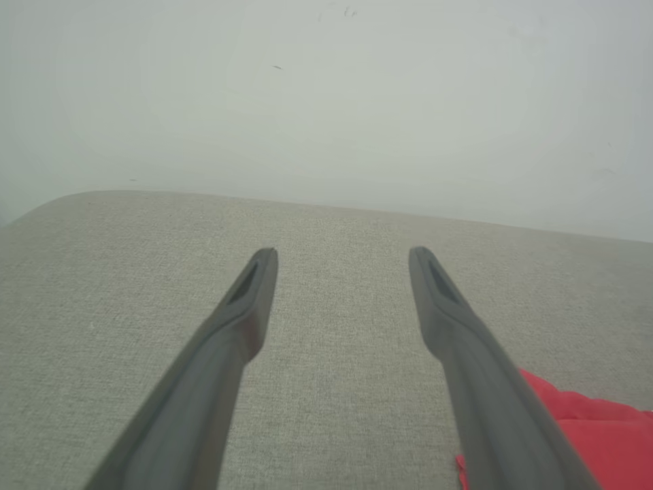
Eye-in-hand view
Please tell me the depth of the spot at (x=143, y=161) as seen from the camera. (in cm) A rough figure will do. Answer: Roughly 65 centimetres
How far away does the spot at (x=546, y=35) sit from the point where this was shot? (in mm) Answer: Roughly 490 millimetres
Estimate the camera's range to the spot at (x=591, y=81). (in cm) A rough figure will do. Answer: Roughly 52 centimetres
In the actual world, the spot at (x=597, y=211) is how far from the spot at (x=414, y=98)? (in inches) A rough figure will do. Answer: Roughly 18 inches
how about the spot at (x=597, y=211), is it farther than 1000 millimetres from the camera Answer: No
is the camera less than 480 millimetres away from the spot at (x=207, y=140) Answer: No
